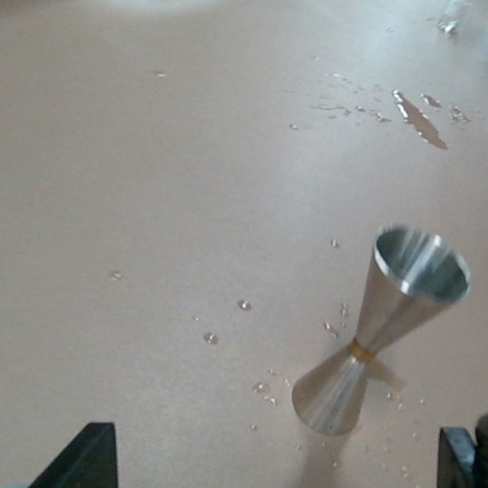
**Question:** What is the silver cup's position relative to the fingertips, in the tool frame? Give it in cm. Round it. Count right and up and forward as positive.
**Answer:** +4, +2, +9

